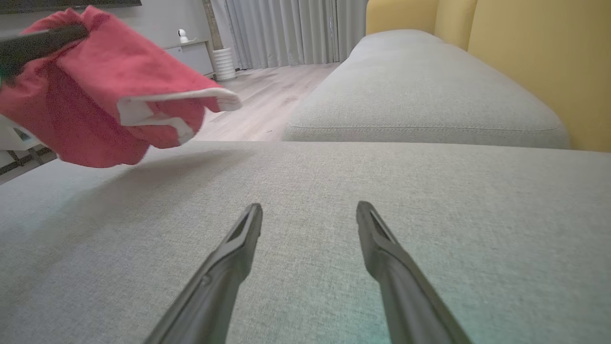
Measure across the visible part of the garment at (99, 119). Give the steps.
Real size ~ 14.9 cm
Opposite edges: (71, 163), (149, 41)
Apparent size = sqrt((149 - 71)**2 + (163 - 41)**2) = 145 px
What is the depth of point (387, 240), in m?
0.083
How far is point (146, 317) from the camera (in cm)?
13.6
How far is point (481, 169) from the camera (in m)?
0.222
